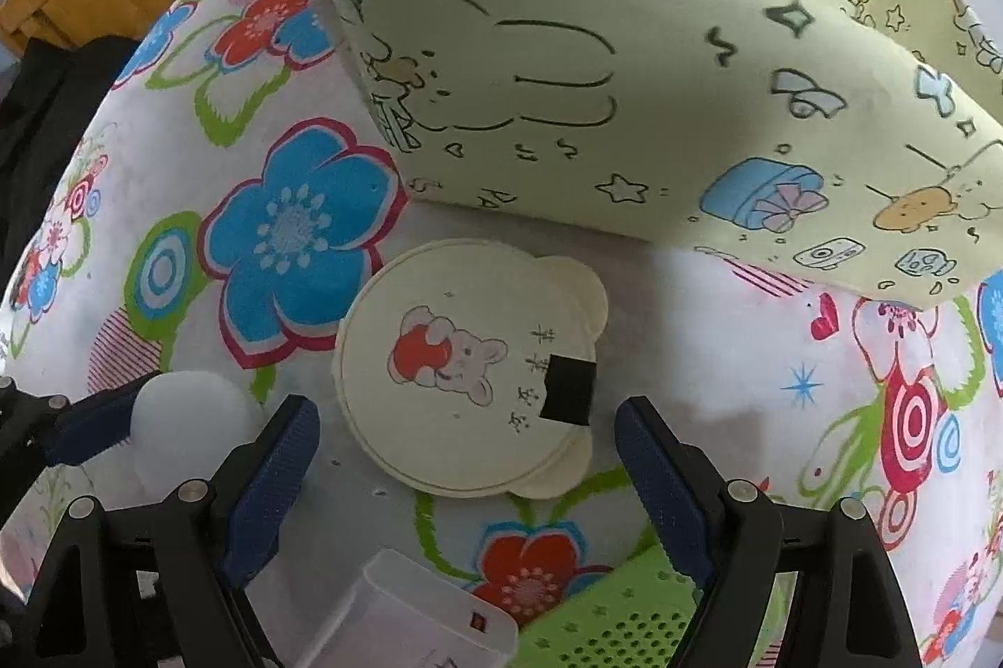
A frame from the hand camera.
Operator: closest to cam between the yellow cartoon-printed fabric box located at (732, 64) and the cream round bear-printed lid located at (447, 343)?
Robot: Should be the yellow cartoon-printed fabric box.
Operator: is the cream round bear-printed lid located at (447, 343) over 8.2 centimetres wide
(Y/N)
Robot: N.
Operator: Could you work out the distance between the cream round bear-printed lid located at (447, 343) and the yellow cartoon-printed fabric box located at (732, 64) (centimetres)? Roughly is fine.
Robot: My estimate is 10 centimetres.
